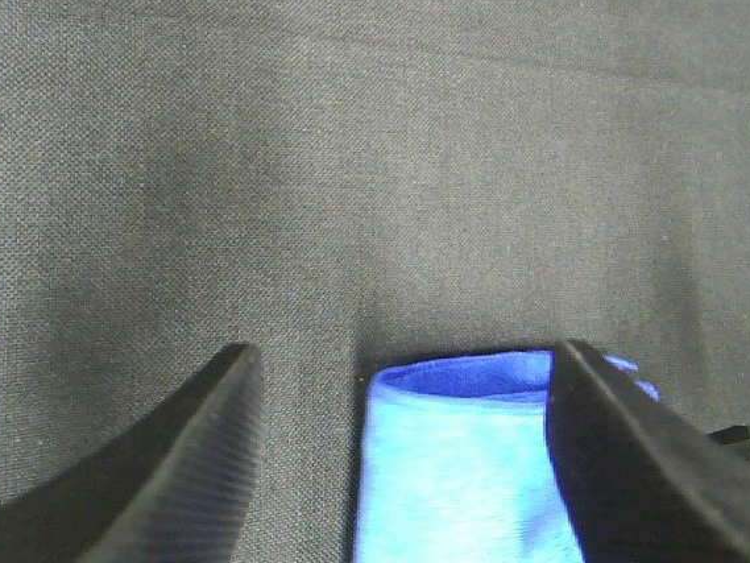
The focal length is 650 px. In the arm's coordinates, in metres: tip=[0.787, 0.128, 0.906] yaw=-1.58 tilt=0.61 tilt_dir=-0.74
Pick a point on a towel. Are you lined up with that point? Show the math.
Towel: at (468, 470)
Where the gripper would land if lowered straight down: (219, 318)
Gap right in the picture ~ 0.093 m
Gap up in the picture ~ -0.059 m
Picture right, in the arm's axes = (cos(yaw), sin(yaw)) = (cos(-1.58), sin(-1.58)) = (-0.009, -1.000)
Picture up, in the arm's axes = (-sin(yaw), cos(yaw)) = (1.000, -0.009)
Move = gap right * picture right + gap up * picture up = 0.093 * (-0.009, -1.000) + (-0.059) * (1.000, -0.009) = (-0.060, -0.092) m
New position = tip + move = (0.787, 0.128) + (-0.060, -0.092) = (0.727, 0.036) m
Distance to move = sqrt((-0.060)**2 + (-0.092)**2) = 0.110 m
Lined up (within 0.02 m)? 0.110 >= 0.02, so no
